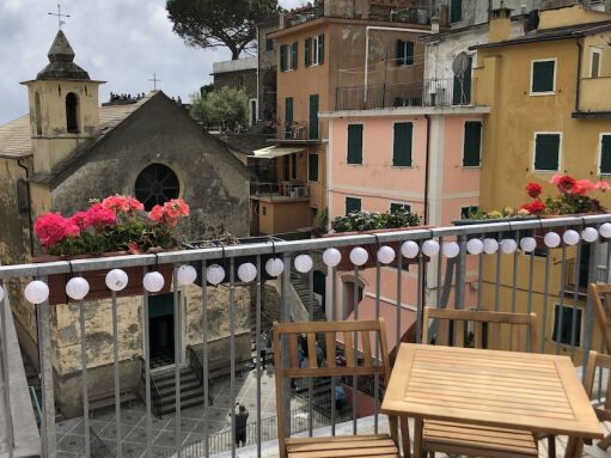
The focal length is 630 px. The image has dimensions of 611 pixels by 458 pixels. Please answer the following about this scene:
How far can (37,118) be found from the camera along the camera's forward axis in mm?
19109

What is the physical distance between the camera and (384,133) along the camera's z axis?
22.4 m

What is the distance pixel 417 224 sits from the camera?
8.37 m

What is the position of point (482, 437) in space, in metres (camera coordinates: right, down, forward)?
(0.92, 1.09, 3.34)

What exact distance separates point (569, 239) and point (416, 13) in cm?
2688

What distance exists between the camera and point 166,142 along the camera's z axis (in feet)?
64.1

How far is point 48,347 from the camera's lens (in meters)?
3.30

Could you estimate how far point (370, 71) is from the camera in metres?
28.9

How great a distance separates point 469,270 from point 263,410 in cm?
741

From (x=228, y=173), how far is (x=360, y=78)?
10732 mm

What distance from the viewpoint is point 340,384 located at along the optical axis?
688 inches

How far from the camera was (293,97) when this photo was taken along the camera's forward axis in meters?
31.1

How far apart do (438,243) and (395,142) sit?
17982mm

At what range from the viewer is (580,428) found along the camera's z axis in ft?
9.22

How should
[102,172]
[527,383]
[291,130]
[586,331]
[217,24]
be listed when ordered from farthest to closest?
[217,24], [291,130], [102,172], [586,331], [527,383]

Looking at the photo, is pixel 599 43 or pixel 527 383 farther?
pixel 599 43

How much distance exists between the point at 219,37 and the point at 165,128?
2995cm

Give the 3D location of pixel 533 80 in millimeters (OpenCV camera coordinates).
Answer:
(7077, -4604, 19838)

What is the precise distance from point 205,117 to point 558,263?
2501 centimetres

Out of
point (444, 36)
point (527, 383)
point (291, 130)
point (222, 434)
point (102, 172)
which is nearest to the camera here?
point (527, 383)

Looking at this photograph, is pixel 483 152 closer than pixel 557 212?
No

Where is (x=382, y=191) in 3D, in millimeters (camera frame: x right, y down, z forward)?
(2732, -1329, 22668)

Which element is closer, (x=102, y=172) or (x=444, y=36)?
(x=102, y=172)
